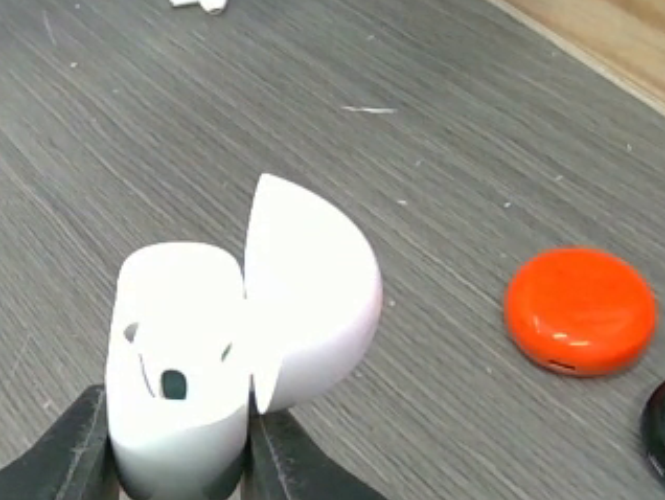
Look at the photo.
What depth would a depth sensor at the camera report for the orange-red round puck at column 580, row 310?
By my estimate, the orange-red round puck at column 580, row 310 is 11.7 inches from the camera.
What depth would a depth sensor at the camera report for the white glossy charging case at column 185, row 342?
By my estimate, the white glossy charging case at column 185, row 342 is 4.5 inches from the camera.
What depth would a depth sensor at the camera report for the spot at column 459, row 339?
By my estimate, the spot at column 459, row 339 is 12.3 inches from the camera.
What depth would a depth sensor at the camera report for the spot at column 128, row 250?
By my estimate, the spot at column 128, row 250 is 13.4 inches from the camera.
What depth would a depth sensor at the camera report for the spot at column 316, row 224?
By my estimate, the spot at column 316, row 224 is 4.8 inches from the camera.
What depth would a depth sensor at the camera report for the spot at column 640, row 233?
By my estimate, the spot at column 640, row 233 is 13.6 inches from the camera.
